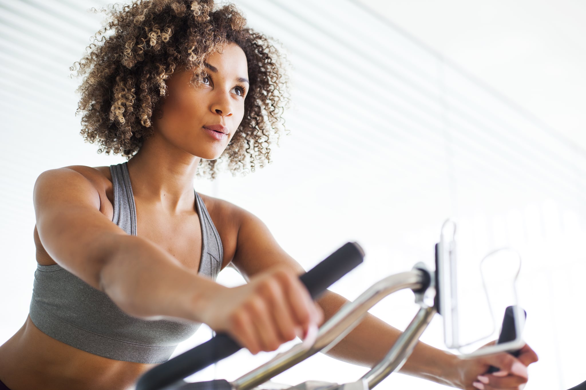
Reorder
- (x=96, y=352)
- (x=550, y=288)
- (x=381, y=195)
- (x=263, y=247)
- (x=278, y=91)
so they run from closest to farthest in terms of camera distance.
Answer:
(x=96, y=352) < (x=263, y=247) < (x=278, y=91) < (x=381, y=195) < (x=550, y=288)

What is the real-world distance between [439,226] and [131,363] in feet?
13.5

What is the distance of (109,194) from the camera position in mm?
1164

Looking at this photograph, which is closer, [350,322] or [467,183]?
[350,322]

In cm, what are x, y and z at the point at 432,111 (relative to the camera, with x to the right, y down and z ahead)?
(120, -71, 410)

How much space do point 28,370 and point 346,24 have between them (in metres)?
3.00

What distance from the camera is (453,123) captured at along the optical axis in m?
4.25

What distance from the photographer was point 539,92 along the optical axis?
13.6 feet

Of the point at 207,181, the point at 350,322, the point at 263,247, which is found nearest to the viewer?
the point at 350,322

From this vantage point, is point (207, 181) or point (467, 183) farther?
point (467, 183)

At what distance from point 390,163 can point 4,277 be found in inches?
121

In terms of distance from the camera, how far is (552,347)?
478 cm

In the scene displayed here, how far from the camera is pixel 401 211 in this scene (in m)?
4.53

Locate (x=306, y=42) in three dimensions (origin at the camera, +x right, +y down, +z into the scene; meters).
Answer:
(0.10, -1.08, 3.38)

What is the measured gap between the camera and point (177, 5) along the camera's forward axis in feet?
4.52

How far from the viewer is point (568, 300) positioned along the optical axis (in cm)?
512

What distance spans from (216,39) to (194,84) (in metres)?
0.19

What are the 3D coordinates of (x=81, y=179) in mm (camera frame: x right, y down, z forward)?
(-444, -33, 1002)

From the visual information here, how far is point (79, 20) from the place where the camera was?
2678mm

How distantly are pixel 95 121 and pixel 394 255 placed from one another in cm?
373

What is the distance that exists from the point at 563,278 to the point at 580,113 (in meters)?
1.88

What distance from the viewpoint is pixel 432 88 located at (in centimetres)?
404

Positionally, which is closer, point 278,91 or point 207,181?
point 278,91
